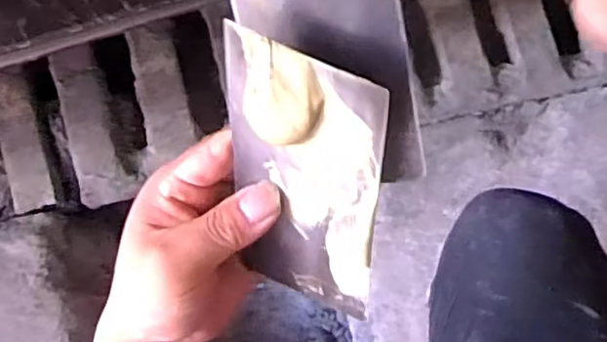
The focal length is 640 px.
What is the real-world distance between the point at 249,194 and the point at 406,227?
63.3 centimetres

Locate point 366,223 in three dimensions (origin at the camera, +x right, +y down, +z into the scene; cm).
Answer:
(2.7, 2.2, 27.1)

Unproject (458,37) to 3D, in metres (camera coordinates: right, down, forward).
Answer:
(0.237, -0.204, 0.977)

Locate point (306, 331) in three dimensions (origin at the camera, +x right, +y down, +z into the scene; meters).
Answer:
(0.006, 0.272, 1.081)

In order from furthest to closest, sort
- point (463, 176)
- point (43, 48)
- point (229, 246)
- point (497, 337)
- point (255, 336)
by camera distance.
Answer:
point (255, 336)
point (463, 176)
point (43, 48)
point (497, 337)
point (229, 246)

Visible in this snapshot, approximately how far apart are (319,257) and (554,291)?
1.089 feet

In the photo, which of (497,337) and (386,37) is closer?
(386,37)

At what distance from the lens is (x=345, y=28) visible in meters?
0.27

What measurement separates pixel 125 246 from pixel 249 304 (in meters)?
0.78

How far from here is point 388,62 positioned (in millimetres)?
267

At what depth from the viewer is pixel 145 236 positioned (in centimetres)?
29.9

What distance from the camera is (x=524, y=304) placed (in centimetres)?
55.7

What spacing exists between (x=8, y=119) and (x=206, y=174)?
727 millimetres

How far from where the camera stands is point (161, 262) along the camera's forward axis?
29.1cm

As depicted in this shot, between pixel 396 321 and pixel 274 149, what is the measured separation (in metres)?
0.69

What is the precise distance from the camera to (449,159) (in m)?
0.91

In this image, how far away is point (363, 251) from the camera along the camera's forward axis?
281 mm

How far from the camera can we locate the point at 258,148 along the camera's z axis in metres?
0.28

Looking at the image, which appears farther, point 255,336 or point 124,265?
point 255,336

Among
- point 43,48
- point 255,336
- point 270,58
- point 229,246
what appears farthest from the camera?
point 255,336

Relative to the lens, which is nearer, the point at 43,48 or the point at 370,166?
the point at 370,166

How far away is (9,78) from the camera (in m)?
0.92

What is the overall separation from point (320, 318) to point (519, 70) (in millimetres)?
513
